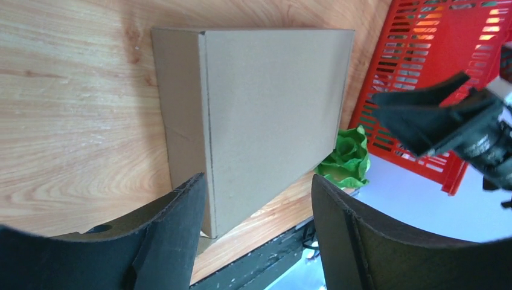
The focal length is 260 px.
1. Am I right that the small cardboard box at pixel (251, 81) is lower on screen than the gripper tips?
no
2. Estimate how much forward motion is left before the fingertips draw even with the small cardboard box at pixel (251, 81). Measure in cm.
10.2 cm
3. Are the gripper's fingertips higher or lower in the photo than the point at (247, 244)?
higher
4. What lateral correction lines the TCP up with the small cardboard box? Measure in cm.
0.7 cm left
